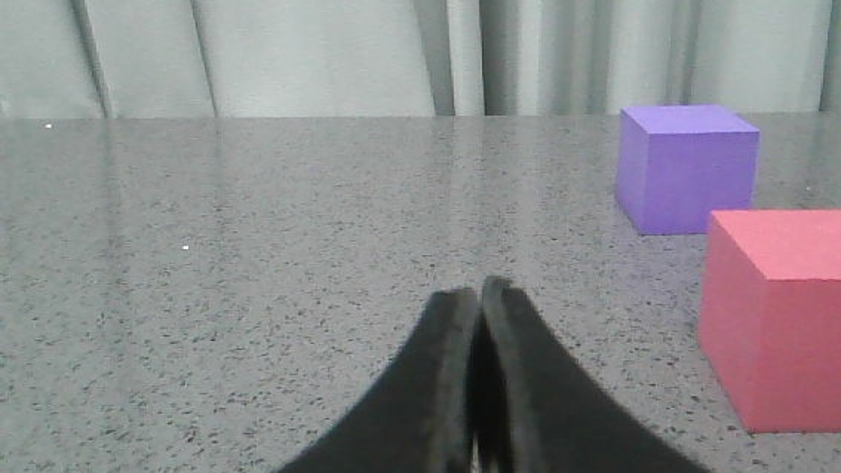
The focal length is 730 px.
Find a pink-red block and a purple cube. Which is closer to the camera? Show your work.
Pink-red block: at (822, 316), depth ≈ 23.7 cm
Purple cube: at (687, 156), depth ≈ 39.3 cm
Compare the depths: 23.7 < 39.3
Closer to the camera: pink-red block
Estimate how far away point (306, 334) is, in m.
0.311
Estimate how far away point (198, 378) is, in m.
0.282
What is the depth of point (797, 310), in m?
0.237
